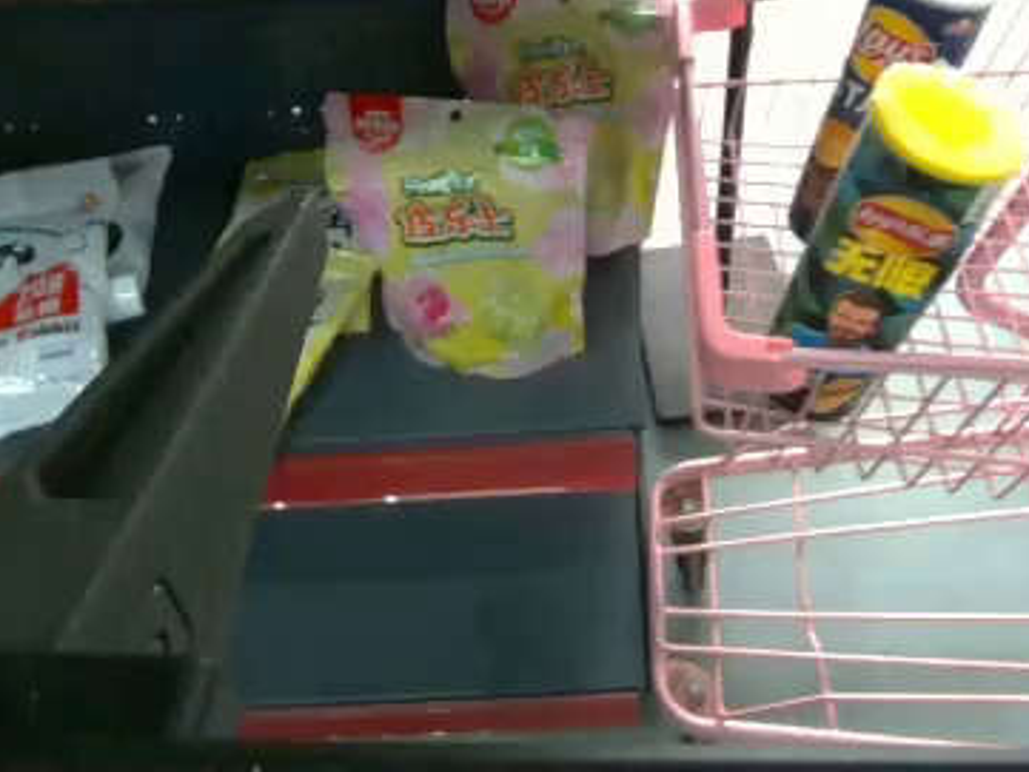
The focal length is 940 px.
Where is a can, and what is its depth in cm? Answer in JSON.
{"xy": [936, 158], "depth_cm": 38.0}
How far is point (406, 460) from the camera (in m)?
0.646
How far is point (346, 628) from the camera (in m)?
0.949
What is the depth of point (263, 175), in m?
0.793
